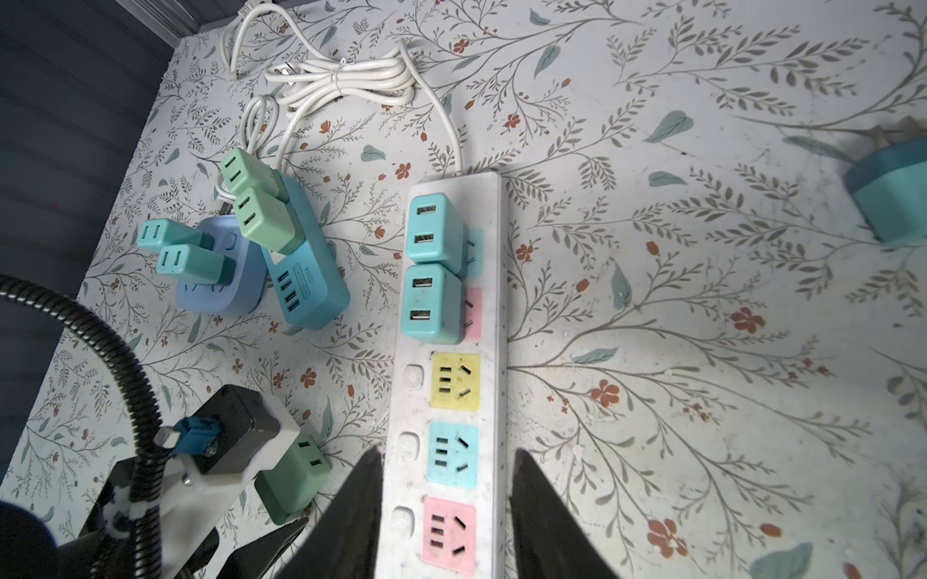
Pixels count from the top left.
Taking image rows numbered from the bottom, is the row of the white power strip seen at 442,525 minus the row of the teal plug seen at 188,262 negative or positive?
A: negative
B: positive
=> A
Which sideways nudge to the white power strip seen at 442,525 is the risky one with the teal plug seen at 188,262 nearby, right or left from the camera's view?
A: right
B: left
=> B
Suppose the image is rotated so its left edge becomes the top edge. Would the green plug seen at 287,487 be below or above the white power strip seen at 442,525?
A: below
B: above
=> B
